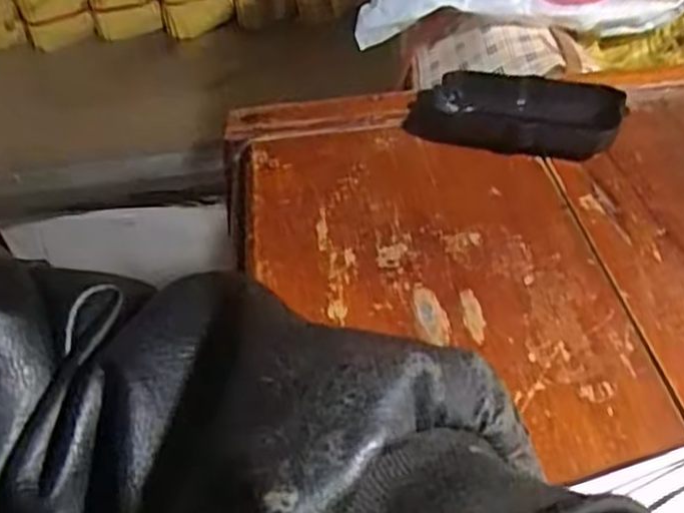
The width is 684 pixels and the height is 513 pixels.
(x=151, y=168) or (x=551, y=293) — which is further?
(x=151, y=168)

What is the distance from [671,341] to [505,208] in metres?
0.114

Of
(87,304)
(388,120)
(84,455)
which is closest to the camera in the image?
(84,455)

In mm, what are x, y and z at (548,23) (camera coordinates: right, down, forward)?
(167, -188, 578)

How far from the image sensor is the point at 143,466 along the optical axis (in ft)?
0.719

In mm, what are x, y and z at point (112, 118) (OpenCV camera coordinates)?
(-419, -252, 1315)

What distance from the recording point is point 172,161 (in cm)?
108.1

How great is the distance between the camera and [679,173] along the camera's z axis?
0.421 meters

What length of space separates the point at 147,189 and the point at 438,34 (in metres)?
0.662

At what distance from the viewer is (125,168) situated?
1108 millimetres

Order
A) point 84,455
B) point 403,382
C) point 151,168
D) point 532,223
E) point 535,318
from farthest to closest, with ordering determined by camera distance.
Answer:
point 151,168 → point 532,223 → point 535,318 → point 84,455 → point 403,382

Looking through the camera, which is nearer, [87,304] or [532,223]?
[87,304]

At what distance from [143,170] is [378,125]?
0.722 metres

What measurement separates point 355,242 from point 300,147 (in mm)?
92

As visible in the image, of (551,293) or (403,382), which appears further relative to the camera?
(551,293)

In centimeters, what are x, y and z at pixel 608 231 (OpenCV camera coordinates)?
(14.3, -1.3, 38.2)

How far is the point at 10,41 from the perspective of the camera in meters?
1.226

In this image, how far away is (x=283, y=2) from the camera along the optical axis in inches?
52.26

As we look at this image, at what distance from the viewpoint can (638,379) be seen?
12.36 inches

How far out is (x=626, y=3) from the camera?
575mm

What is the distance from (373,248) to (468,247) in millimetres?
51

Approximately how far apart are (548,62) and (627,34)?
0.103 metres

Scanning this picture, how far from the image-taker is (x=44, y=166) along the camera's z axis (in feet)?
3.811
